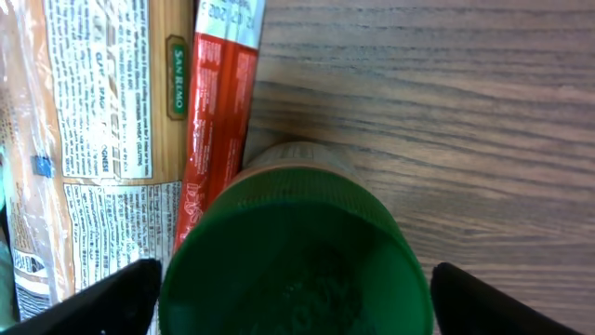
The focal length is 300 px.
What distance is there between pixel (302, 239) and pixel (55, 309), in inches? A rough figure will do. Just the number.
2
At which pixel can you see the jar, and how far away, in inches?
(293, 261), 3in
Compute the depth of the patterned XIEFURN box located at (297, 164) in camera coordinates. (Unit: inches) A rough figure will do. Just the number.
Patterned XIEFURN box not found.
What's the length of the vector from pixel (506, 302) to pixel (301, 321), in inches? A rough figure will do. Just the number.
2
